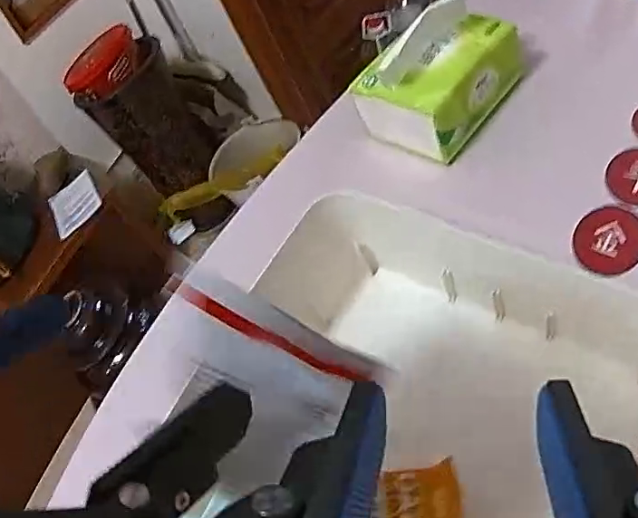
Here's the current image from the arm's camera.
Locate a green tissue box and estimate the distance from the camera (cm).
(441, 86), 42cm
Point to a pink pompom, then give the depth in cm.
There isn't a pink pompom in this view.
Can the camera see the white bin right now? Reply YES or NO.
YES
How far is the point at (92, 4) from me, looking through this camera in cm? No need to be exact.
Looks like 130cm.
